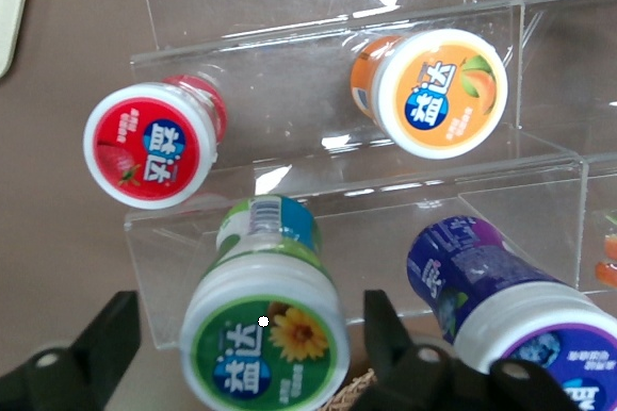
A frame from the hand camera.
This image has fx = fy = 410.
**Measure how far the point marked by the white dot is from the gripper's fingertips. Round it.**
3cm

